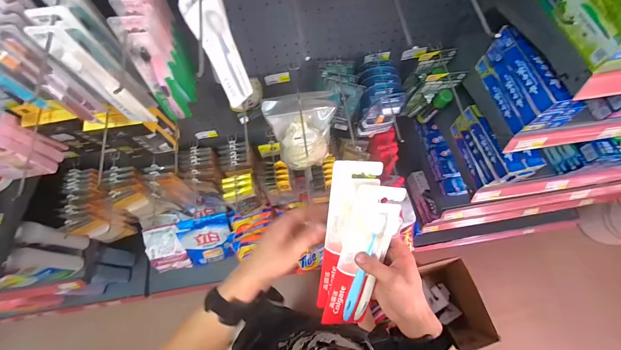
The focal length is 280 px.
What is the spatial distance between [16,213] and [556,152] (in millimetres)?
1389

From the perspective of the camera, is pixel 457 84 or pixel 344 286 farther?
pixel 457 84

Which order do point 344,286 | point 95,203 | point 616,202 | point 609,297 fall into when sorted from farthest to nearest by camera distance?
1. point 609,297
2. point 616,202
3. point 95,203
4. point 344,286

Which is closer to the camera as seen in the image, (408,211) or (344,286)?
(344,286)

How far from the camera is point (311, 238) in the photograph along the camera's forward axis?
369mm

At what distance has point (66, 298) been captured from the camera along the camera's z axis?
3.895 feet

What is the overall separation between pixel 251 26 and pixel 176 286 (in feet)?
3.783

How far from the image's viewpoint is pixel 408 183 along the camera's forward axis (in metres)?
1.074

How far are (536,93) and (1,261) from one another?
123.1cm

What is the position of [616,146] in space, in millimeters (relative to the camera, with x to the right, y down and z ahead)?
(653, -62, 594)

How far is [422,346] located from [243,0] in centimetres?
62.1

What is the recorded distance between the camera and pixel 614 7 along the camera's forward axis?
1.145 ft

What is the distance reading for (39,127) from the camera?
61.8cm

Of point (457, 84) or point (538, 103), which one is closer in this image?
point (538, 103)

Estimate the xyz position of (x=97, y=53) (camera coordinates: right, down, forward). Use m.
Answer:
(-0.345, -0.196, 0.450)

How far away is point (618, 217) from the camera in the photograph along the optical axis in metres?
1.180

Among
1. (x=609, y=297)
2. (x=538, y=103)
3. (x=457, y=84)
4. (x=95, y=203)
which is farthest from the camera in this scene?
(x=609, y=297)

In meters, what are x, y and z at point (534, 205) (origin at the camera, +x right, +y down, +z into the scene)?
(0.829, 0.113, 1.033)

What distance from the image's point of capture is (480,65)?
0.593 metres

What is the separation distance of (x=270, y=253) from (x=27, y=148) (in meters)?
0.714

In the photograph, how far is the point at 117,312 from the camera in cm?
124.6

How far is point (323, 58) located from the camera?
0.667 m

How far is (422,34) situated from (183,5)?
0.507 m
